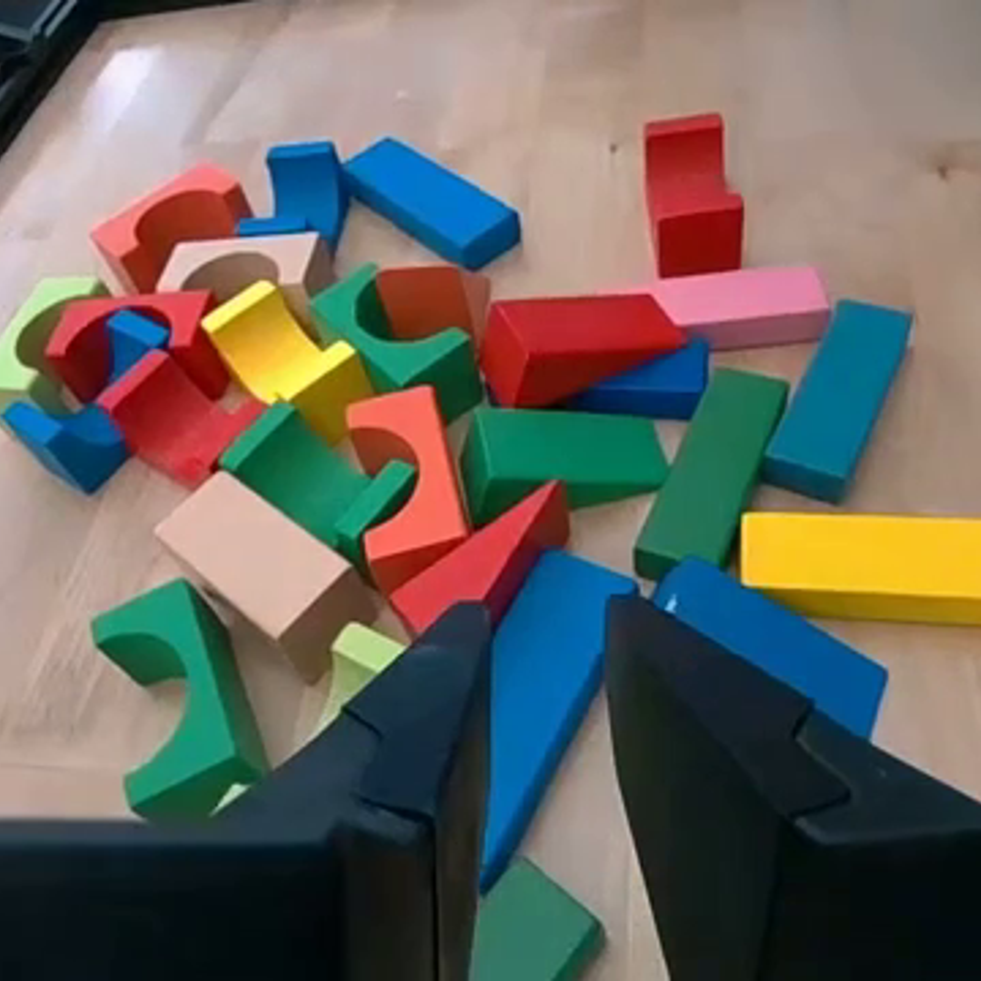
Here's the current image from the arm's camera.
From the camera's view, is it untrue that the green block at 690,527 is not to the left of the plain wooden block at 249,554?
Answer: no
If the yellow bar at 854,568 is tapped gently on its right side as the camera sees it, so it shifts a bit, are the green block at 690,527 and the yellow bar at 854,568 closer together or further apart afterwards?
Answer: closer together
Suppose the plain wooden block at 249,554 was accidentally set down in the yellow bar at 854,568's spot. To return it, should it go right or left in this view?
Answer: left
